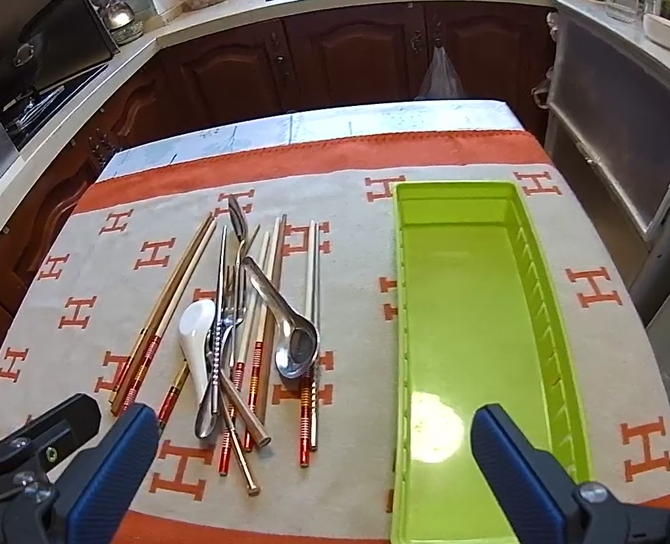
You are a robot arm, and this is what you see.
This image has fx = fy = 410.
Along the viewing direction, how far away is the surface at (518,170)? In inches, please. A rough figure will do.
17 in.
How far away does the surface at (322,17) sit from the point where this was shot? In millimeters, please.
886 mm.
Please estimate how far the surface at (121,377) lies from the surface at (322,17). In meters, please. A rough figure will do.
0.96 m.
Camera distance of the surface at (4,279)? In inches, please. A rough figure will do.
18 in.
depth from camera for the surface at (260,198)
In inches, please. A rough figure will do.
18 in.
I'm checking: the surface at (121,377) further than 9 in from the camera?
Yes.
